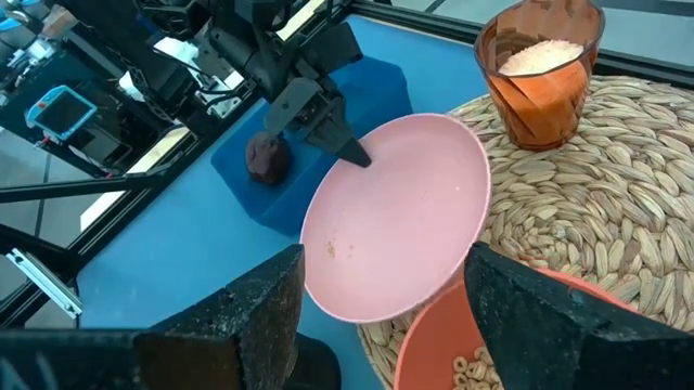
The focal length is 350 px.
[request] How much distance lies between the surface at (x=532, y=206) and the surface at (x=451, y=192), point to point? Round it.
[reply] About 9 cm
[request] Determine the distance from the surface at (x=620, y=323) to the surface at (x=105, y=96). Round it.
[reply] About 295 cm
[request] Compute the depth of the surface at (x=451, y=192) in camera coordinates. Round it.
[reply] About 28 cm
